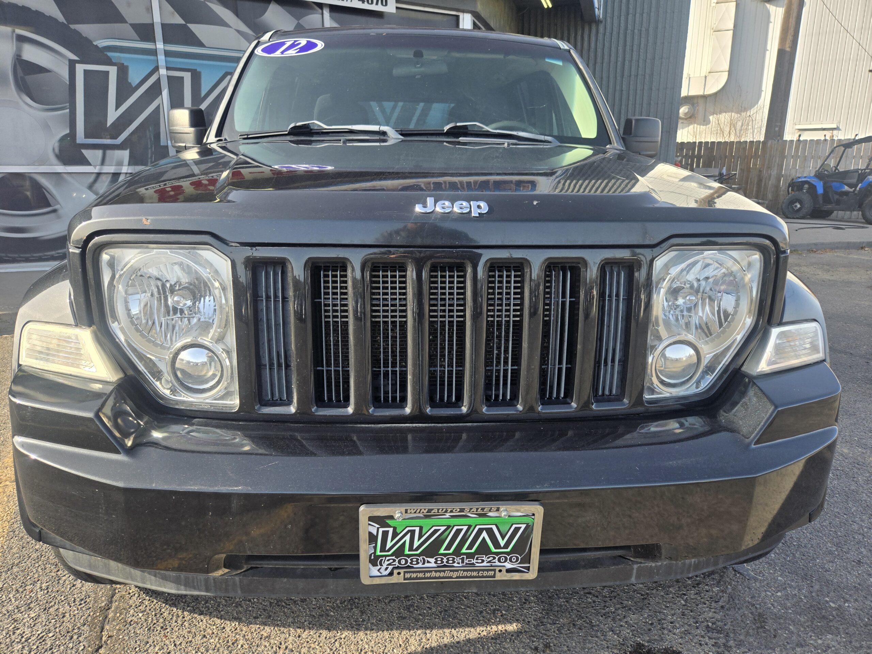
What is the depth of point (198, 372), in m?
1.116
